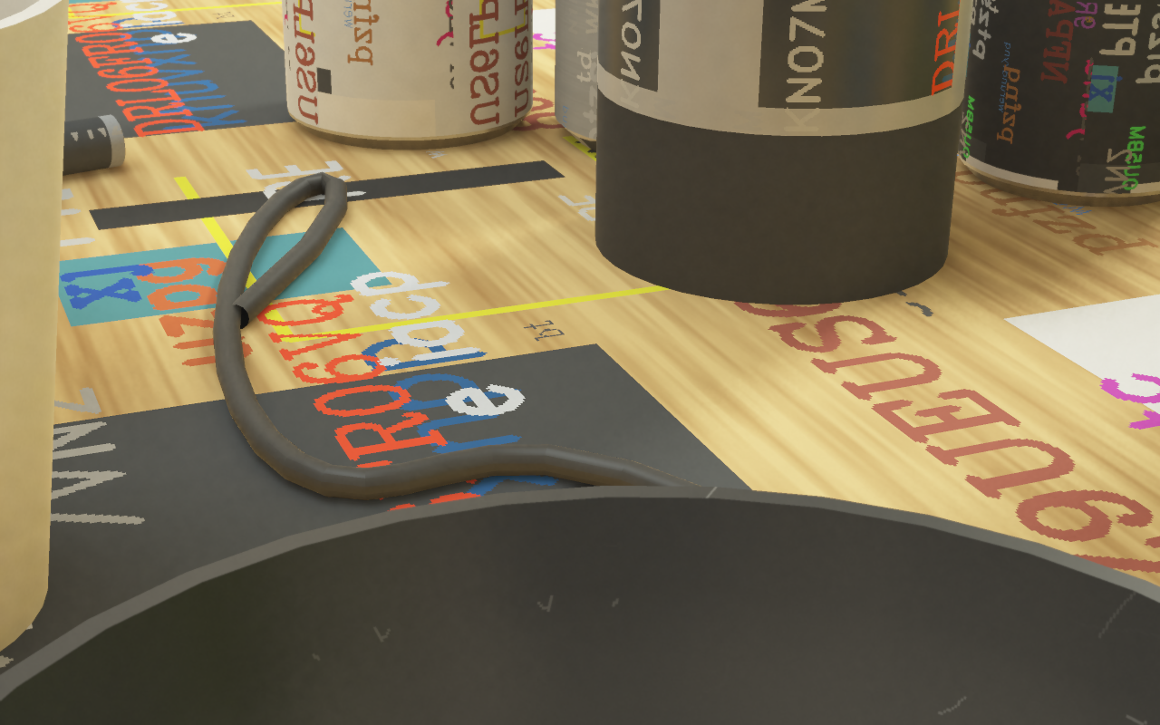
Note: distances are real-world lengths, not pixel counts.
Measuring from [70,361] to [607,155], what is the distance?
13.4 centimetres

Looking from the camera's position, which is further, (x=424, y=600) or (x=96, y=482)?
(x=96, y=482)

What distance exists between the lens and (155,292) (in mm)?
418

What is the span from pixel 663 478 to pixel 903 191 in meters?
0.12

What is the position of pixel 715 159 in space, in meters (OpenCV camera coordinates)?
(0.030, -0.045, 0.406)

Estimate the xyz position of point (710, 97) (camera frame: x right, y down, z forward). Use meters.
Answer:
(0.029, -0.059, 0.401)

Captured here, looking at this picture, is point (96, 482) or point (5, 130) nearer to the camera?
point (5, 130)

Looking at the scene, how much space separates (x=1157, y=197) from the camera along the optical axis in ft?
1.59

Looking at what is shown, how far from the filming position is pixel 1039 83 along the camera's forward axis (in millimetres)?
473

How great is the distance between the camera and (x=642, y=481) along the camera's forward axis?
32.4 centimetres

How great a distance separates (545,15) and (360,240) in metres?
0.26

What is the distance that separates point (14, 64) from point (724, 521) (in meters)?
0.11

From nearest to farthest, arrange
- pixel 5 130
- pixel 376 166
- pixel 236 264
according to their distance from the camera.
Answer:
pixel 5 130 → pixel 236 264 → pixel 376 166

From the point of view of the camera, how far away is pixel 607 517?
0.719 feet

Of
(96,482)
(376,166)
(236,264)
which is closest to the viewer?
(96,482)

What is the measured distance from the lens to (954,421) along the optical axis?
359 mm

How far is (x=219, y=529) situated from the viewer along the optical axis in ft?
1.03

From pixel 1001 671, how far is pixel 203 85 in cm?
43.2

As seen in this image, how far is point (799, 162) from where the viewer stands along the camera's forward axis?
40.2cm

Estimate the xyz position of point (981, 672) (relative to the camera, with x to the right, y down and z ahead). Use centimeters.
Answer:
(4.7, 3.6, 21.0)

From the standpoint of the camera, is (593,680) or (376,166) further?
(376,166)

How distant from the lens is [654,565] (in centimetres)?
22.0

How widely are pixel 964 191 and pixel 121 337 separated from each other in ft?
0.76
